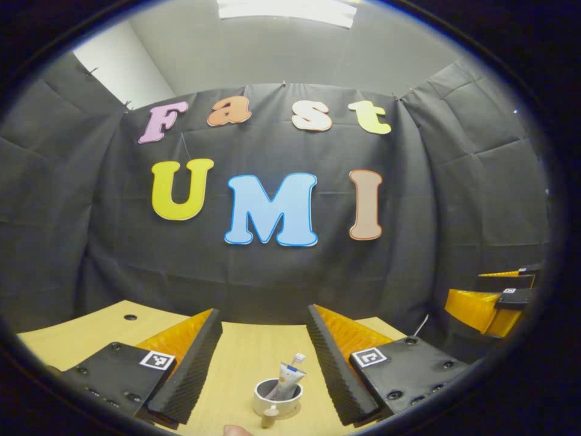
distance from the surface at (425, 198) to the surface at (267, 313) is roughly 931 mm
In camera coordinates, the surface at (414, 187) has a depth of 768 mm.
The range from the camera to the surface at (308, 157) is 866 mm.
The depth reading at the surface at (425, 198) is 754 mm.
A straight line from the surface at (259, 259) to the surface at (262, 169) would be 453 mm long.
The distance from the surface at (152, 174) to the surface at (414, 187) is 1308 mm.
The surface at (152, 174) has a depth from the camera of 810 mm.
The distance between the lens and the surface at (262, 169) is 849 mm.
